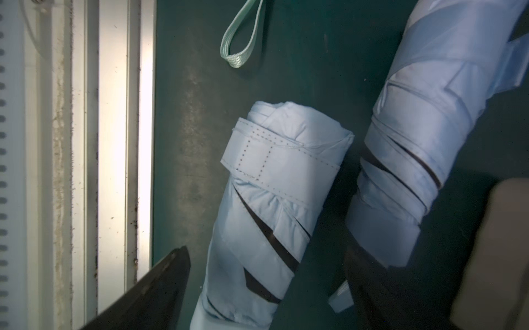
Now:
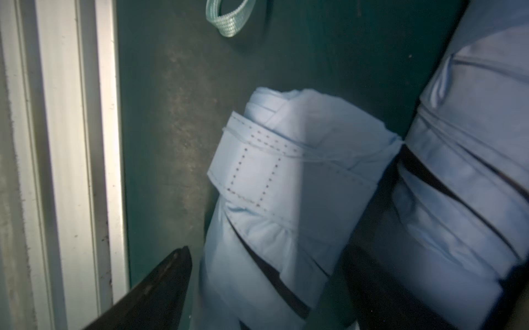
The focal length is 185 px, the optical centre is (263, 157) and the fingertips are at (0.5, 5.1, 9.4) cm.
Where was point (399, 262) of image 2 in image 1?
[359, 222]
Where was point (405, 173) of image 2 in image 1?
[362, 161]
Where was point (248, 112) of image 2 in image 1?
[250, 117]
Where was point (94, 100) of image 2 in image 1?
[135, 112]
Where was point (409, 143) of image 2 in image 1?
[365, 140]
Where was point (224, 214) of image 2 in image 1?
[233, 187]
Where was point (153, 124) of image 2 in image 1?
[178, 129]
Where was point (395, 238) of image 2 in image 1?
[357, 208]
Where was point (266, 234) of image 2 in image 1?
[263, 201]
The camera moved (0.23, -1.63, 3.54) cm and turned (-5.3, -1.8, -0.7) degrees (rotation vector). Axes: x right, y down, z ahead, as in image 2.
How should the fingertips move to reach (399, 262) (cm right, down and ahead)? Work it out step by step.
Match in image 1: (359, 222)
Lens distortion: small
Corrected for the turn = (359, 222) rotated by (5.3, 1.8, 0.7) degrees = (363, 205)
Shift in y = 205 - 262 = -57 px
Pixels from centre = 205 - 157 = 48 px
Depth = (focal length * move down - pixels from centre * move ahead) / shift = (185 * (-1.63) - 48 * 3.54) / (-57) = (-301.55 - 169.92) / (-57) = -471.47 / (-57) = 8.3 cm
Right of the camera ~ 6.1 cm
Down from the camera ~ 4.4 cm
From the fingertips = (right, down, depth) - fingertips = (6.1, 4.4, 8.3) - (0.5, 5.1, 9.4) = (5.6, -0.7, -1.1) cm
Would closing now pinch that exact spot? no
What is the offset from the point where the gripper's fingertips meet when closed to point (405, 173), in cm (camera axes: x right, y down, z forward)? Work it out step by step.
Match in image 1: (362, 161)
Lens distortion: small
Corrected for the turn = (362, 161) rotated by (5.3, 1.8, 0.7) degrees = (370, 145)
Shift in x = 370 - 405 = -35 px
Pixels from centre = 370 - 263 = 107 px
Depth = (focal length * move right - pixels from centre * move ahead) / shift = (185 * 0.23 - 107 * 3.54) / (-35) = (42.55 - 378.78) / (-35) = -336.23 / (-35) = 9.6 cm
Right of the camera = (x - centre x) * depth / focal length = (405 - 263) * 9.6 / 185 = 7.4 cm
Down from the camera = (y - centre y) * depth / focal length = (173 - 157) * 9.6 / 185 = 0.8 cm
From the fingertips = (right, down, depth) - fingertips = (7.4, 0.8, 9.6) - (0.5, 5.1, 9.4) = (6.9, -4.3, 0.2) cm
Would closing now pinch that exact spot? no
